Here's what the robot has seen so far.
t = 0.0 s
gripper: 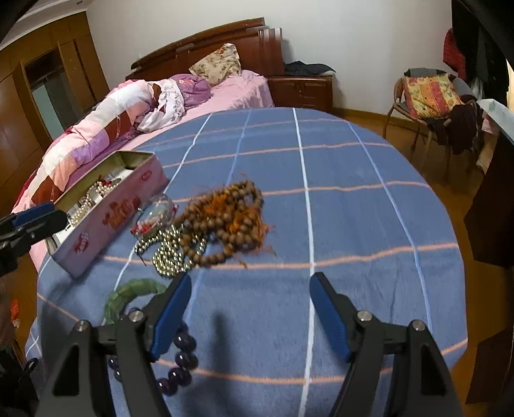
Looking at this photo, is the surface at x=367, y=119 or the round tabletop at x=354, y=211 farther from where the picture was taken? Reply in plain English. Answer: The farther one is the surface at x=367, y=119.
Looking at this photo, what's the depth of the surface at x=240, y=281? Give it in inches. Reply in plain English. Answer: Its depth is about 5.9 in.
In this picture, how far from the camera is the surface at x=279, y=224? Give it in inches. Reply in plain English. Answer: About 7.3 in from the camera.
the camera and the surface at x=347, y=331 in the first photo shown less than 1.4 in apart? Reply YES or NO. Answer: NO
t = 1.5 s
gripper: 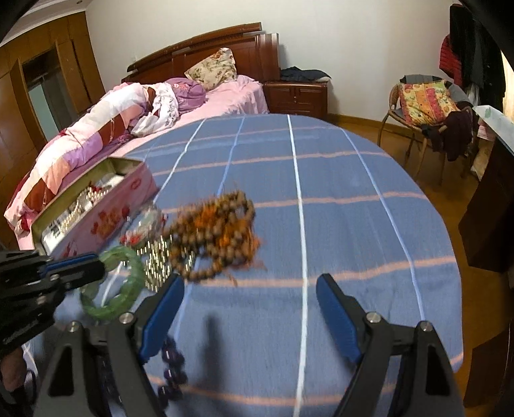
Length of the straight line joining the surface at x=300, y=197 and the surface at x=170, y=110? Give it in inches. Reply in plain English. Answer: Just about 41.2 in.
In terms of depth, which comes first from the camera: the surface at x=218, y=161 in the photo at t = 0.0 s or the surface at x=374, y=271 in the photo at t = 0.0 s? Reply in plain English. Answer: The surface at x=374, y=271 in the photo at t = 0.0 s is closer to the camera.
